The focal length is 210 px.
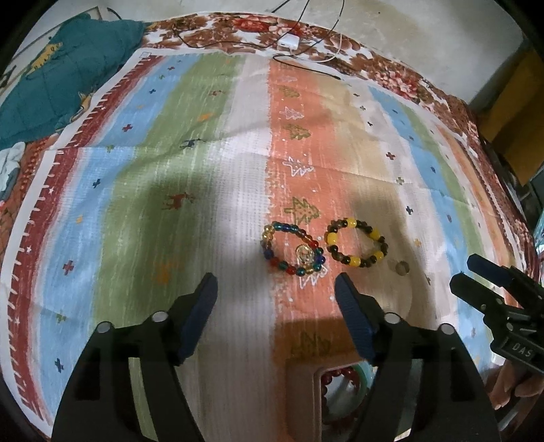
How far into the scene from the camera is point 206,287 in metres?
0.10

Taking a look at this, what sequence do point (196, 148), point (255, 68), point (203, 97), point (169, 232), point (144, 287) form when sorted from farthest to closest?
point (255, 68)
point (203, 97)
point (196, 148)
point (169, 232)
point (144, 287)

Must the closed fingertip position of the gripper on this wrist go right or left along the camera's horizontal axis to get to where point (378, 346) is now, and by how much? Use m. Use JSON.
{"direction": "right", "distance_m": 0.040}

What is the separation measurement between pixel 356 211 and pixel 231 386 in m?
0.24

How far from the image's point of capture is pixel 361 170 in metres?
0.30

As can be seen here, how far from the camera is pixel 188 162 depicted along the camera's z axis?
0.23 m

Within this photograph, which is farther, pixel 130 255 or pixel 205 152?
pixel 205 152

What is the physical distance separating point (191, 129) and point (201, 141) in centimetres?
4.8

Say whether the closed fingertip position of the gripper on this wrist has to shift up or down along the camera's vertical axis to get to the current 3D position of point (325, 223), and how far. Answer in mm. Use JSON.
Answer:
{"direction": "up", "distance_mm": 36}

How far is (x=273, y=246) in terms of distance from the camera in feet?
0.70

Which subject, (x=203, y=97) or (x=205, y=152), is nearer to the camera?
(x=205, y=152)

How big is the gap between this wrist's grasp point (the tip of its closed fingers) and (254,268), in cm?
7.1

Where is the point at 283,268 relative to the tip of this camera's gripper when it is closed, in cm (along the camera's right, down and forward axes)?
(0.8, 0.9, 7.3)

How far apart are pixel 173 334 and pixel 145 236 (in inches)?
6.01

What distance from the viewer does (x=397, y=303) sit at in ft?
0.70

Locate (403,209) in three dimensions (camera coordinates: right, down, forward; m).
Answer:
(0.201, -0.024, 0.286)

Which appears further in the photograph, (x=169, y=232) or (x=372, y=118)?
(x=372, y=118)

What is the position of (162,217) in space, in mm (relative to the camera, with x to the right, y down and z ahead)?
(-119, -7, 197)

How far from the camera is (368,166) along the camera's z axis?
1.014 feet

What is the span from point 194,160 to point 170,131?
3.22 inches

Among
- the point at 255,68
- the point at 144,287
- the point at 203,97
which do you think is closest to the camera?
the point at 144,287

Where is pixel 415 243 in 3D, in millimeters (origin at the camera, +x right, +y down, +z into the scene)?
(210, 29, 262)

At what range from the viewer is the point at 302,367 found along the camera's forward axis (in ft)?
0.46

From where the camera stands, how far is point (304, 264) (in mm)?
211

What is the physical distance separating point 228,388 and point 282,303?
0.10m

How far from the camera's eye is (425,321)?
0.20 meters

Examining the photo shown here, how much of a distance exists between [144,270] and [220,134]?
0.20m
